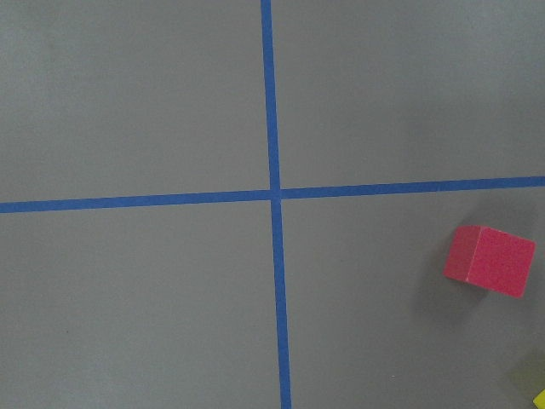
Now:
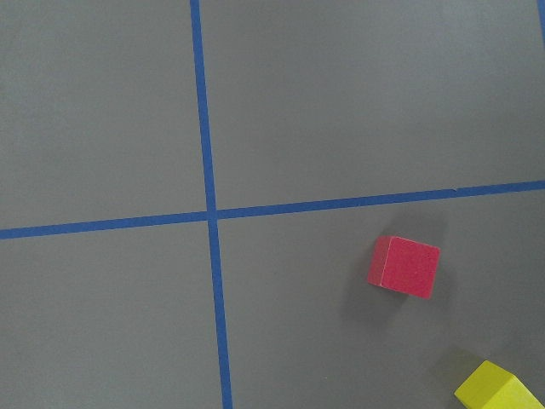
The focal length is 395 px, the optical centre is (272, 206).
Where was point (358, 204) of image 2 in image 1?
[437, 190]
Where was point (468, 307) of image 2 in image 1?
out of view
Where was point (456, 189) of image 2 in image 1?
out of view
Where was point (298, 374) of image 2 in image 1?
[363, 371]
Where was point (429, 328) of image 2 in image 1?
[510, 329]
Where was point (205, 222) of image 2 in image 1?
[268, 202]
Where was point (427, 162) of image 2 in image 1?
[517, 145]
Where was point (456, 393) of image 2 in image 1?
[535, 400]
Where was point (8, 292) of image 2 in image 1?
[55, 268]
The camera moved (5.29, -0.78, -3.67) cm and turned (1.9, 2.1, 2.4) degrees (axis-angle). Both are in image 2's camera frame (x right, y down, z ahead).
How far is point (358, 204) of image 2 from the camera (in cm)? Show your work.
In image 1: (437, 190)
Lens distortion: small
With the camera's turn undone = (437, 190) rotated by (-1.9, -2.1, -2.4) degrees = (420, 197)
Shift in x = 420 - 358 = 62 px
Pixels from centre = 420 - 272 = 148 px
Depth = (focal length × move right - pixels from centre × move ahead) / shift = (395 × 5.29 - 148 × (-3.67)) / 62 = (2089.55 - (-543.16)) / 62 = 2632.71 / 62 = 42.5 cm
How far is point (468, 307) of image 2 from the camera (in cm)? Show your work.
In image 1: out of view, so can't triangulate
Depth by eye ≈ 42.5 cm
